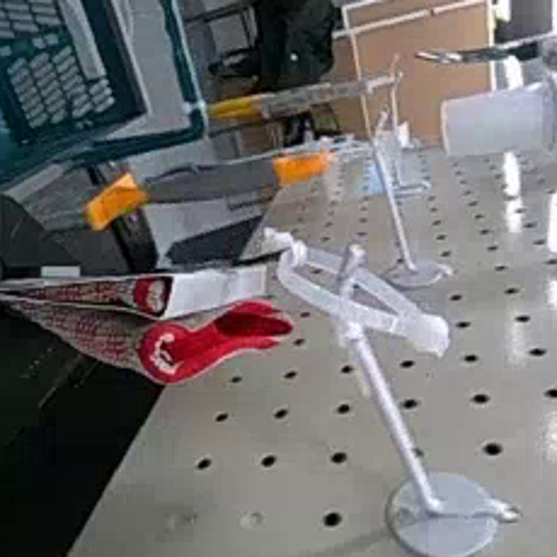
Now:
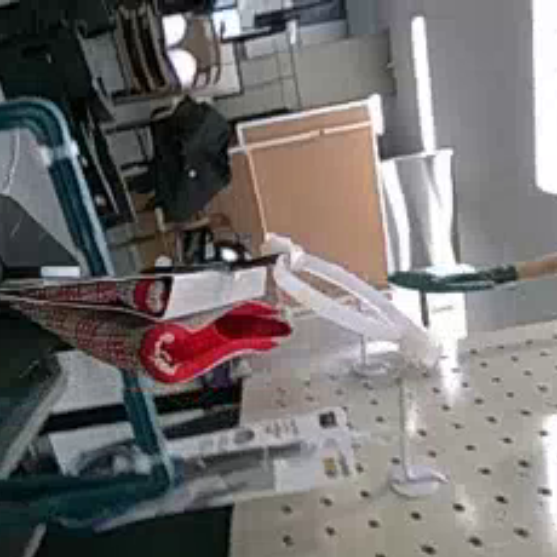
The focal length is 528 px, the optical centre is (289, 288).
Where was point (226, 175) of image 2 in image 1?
[328, 59]
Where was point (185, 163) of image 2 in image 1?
[286, 45]
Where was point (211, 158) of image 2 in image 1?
[312, 40]
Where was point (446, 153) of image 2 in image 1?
out of view
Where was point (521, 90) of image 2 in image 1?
out of view
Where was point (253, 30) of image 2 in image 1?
out of view
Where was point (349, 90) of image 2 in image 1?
out of view
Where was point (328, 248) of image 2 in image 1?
[430, 138]
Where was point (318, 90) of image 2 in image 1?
out of view
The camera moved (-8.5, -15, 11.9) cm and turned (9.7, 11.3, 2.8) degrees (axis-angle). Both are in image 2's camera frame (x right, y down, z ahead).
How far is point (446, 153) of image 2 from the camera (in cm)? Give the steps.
Same point in image 1: out of view, so can't triangulate
Depth ≈ 491.6 cm
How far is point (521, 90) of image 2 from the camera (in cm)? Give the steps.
Same point in image 1: out of view, so can't triangulate
Depth ≈ 359.0 cm
